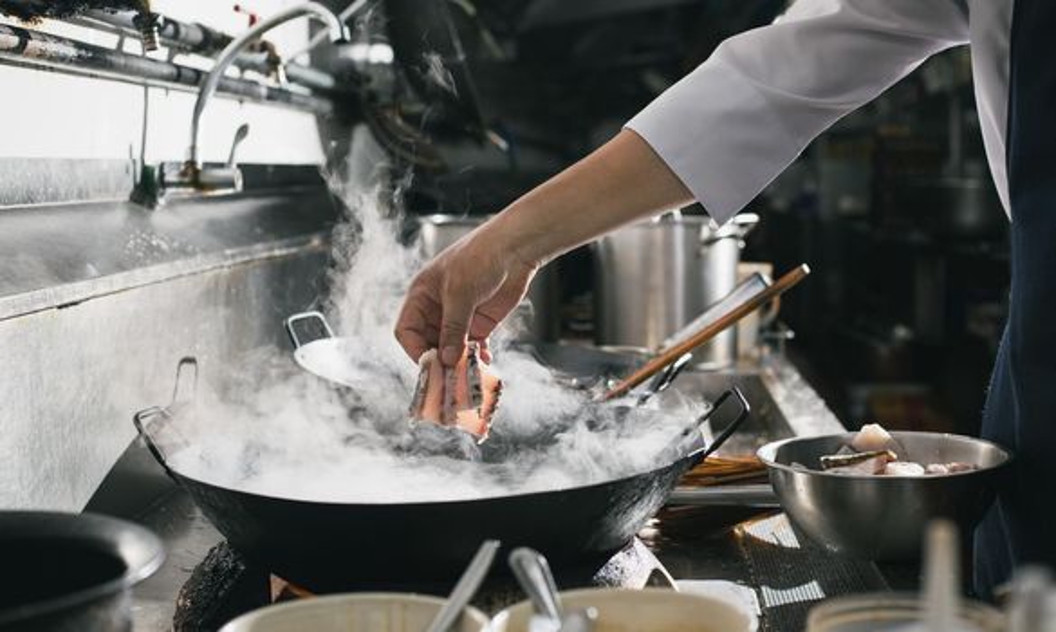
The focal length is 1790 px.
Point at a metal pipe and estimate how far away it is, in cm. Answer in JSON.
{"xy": [208, 44], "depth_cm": 248.9}
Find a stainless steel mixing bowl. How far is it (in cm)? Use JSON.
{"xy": [883, 497], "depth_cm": 167.2}
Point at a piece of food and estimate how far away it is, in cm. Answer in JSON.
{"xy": [457, 392], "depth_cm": 181.6}
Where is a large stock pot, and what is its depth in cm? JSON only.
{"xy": [666, 280], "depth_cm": 296.6}
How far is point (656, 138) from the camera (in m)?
1.77
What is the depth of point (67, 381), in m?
1.89
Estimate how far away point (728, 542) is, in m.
1.88
